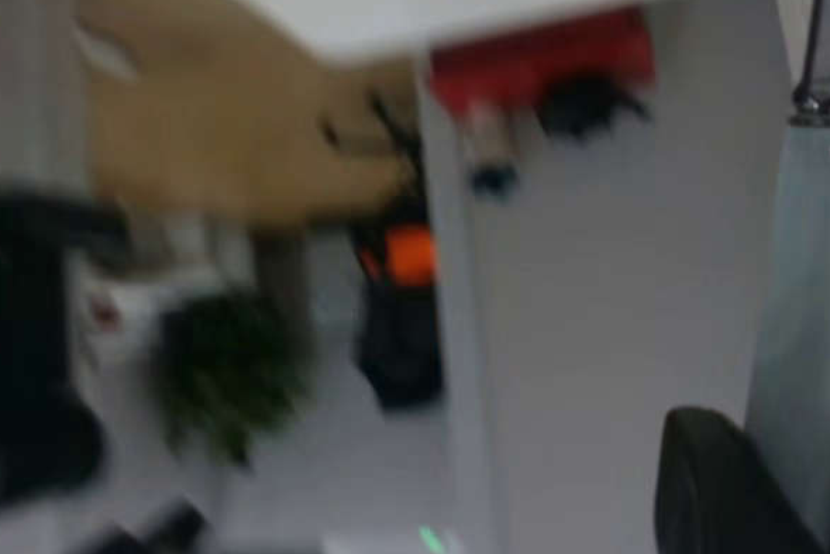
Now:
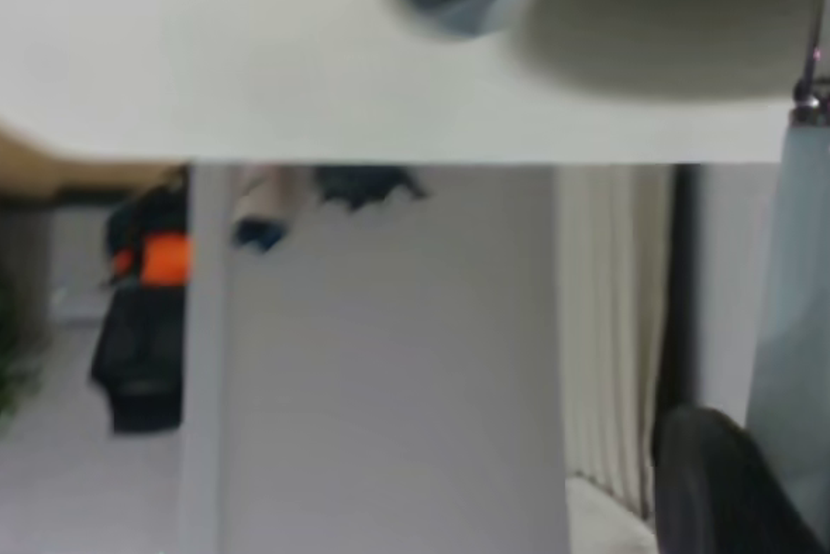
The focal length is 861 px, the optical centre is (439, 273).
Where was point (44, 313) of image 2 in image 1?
[309, 327]
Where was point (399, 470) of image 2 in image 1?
[657, 393]
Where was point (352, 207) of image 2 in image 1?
[577, 138]
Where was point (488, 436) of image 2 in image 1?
[748, 351]
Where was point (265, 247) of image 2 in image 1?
[498, 189]
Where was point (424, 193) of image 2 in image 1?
[646, 111]
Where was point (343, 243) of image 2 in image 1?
[572, 175]
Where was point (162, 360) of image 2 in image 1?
[416, 349]
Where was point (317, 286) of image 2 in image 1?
[552, 222]
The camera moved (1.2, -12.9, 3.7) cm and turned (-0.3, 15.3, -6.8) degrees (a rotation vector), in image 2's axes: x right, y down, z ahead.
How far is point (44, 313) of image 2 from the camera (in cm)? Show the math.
In image 1: (309, 327)
Lens distortion: small
Without the rotation = (309, 327) rotated by (0.3, -15.3, 6.8) degrees = (52, 295)
Shift in y = 295 - 313 = -18 px
Pixels from centre = 295 - 273 = 22 px
Depth = (focal length × move down - pixels from centre × move ahead) / shift = (861 × (-12.9) - 22 × 3.7) / (-18) = (-11106.9 - 81.4) / (-18) = -11188.3 / (-18) = 621.6 cm
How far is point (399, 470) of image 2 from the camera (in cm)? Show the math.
In image 1: (657, 393)
Lens distortion: small
Without the rotation = (657, 393) rotated by (0.3, -15.3, 6.8) degrees = (408, 396)
Shift in y = 396 - 470 = -74 px
Pixels from centre = 396 - 273 = 123 px
Depth = (focal length × move down - pixels from centre × move ahead) / shift = (861 × (-12.9) - 123 × 3.7) / (-74) = (-11106.9 - 455.1) / (-74) = -11562 / (-74) = 156.2 cm
